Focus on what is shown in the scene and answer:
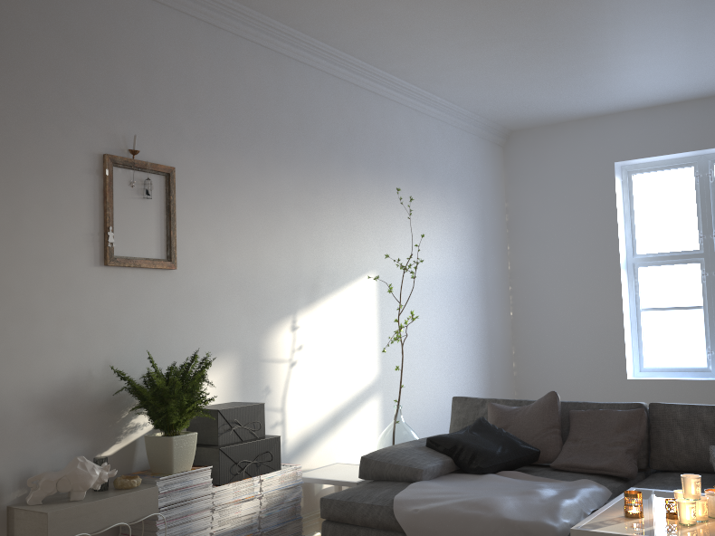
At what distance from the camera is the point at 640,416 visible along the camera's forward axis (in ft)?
12.9

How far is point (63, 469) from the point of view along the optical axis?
2863 mm

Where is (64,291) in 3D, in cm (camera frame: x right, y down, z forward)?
(-115, 9, 313)

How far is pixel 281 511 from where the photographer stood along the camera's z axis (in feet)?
12.3

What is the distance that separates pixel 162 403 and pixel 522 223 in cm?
434

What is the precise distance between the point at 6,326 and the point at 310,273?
1.89m

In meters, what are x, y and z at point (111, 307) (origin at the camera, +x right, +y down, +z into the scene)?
(-1.02, 0.16, 3.32)

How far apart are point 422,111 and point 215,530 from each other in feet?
11.1

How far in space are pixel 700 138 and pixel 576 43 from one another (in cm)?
188

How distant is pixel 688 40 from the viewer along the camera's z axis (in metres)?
4.79

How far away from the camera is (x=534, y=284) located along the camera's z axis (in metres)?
6.74

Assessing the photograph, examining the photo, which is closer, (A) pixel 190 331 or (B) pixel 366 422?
(A) pixel 190 331

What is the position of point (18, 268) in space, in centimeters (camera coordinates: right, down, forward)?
(-126, 0, 297)

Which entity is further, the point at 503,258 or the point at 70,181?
the point at 503,258

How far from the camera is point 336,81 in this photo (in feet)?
15.9

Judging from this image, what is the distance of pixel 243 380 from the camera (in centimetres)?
396

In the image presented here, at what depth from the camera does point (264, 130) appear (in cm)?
424

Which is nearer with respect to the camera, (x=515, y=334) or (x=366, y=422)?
(x=366, y=422)

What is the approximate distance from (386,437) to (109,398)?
177 cm

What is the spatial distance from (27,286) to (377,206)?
2.60 m

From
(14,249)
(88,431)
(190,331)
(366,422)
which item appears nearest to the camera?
(14,249)

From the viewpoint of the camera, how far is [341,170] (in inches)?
190

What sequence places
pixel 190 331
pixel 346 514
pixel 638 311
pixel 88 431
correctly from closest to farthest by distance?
pixel 88 431
pixel 346 514
pixel 190 331
pixel 638 311
